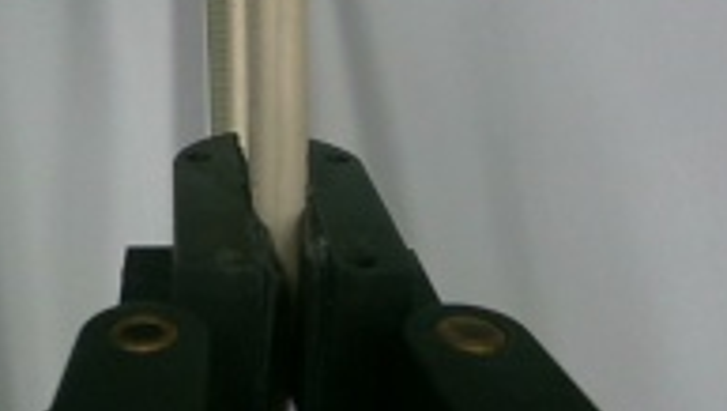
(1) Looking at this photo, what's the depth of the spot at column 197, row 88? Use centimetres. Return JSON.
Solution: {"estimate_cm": 21.5}
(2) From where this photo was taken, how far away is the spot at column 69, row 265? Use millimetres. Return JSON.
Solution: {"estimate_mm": 201}
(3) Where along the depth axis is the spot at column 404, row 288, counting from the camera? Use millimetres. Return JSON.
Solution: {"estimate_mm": 82}
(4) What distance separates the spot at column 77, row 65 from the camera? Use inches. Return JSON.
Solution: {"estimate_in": 8.2}
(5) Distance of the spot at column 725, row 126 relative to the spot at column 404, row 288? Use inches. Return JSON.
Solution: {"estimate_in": 7.6}
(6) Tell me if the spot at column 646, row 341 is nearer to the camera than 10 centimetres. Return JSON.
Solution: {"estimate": false}
